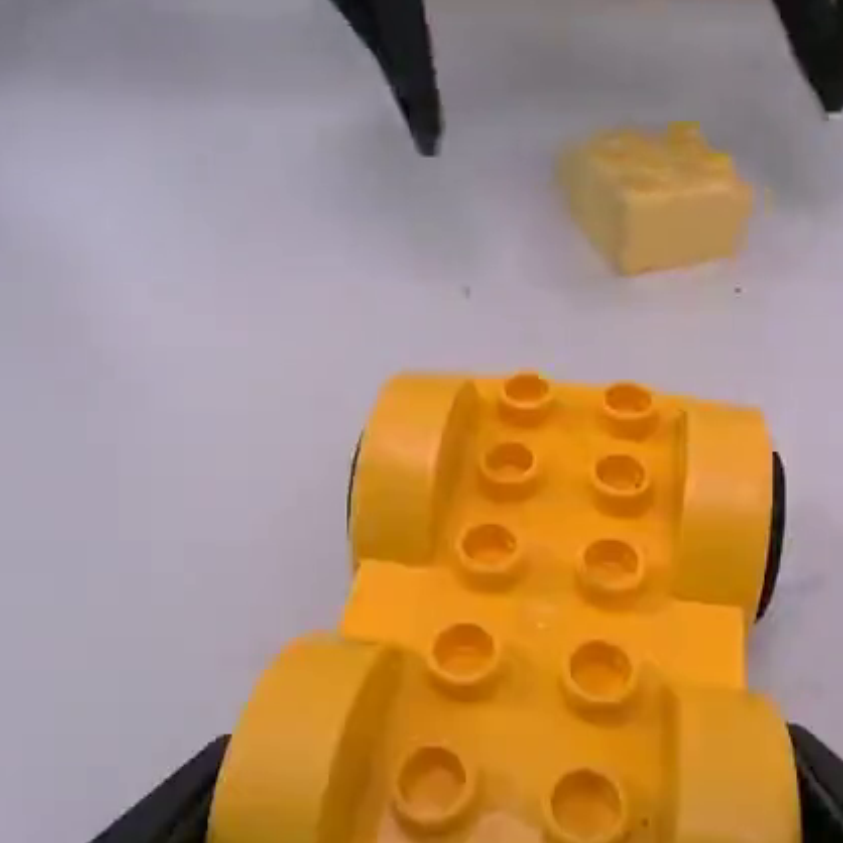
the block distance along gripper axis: 12.3 cm
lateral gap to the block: Right 3.4 cm
